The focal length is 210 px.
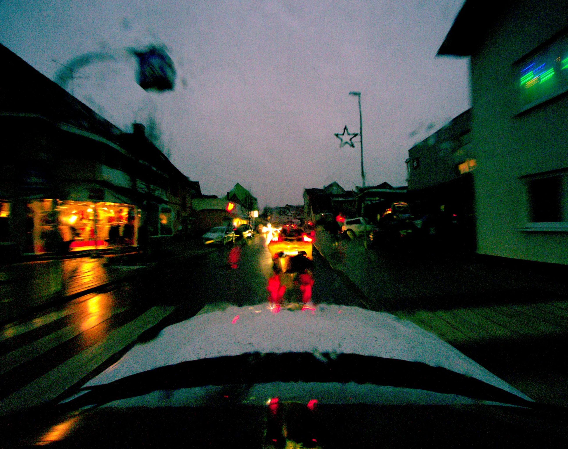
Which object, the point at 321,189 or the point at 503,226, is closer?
the point at 503,226

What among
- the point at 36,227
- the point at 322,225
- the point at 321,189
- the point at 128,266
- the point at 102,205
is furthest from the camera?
the point at 321,189

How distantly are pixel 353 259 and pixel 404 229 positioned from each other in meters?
3.53

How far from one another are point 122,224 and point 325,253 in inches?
479

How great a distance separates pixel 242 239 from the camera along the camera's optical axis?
2290 cm

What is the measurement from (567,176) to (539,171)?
1.49ft

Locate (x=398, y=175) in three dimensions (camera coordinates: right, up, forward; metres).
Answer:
(5.62, 2.42, 10.81)

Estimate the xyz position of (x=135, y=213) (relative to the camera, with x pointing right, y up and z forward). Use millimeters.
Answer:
(-9449, 606, 13216)

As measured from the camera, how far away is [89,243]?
1272 centimetres

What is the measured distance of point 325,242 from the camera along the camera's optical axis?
15454 millimetres

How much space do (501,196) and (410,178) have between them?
29.4m

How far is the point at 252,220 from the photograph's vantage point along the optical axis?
50381mm

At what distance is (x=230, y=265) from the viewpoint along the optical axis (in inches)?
307

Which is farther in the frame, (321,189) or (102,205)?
(321,189)

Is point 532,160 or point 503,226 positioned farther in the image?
point 503,226

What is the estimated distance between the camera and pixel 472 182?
623 centimetres

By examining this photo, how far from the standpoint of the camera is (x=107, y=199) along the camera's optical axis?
38.1ft

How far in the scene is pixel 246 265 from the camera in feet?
25.3

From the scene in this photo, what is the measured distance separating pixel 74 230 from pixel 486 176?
706 inches

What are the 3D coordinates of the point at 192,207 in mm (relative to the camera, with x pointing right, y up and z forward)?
(-12222, 1953, 27145)

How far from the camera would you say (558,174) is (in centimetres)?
447

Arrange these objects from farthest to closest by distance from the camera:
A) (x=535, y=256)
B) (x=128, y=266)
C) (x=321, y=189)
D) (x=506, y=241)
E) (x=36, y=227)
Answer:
1. (x=321, y=189)
2. (x=36, y=227)
3. (x=128, y=266)
4. (x=506, y=241)
5. (x=535, y=256)

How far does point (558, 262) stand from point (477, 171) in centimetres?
283
